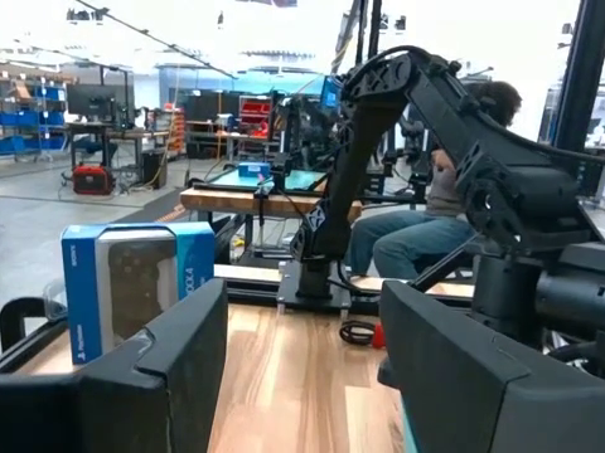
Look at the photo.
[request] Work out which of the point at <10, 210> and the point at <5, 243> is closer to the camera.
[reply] The point at <5, 243>
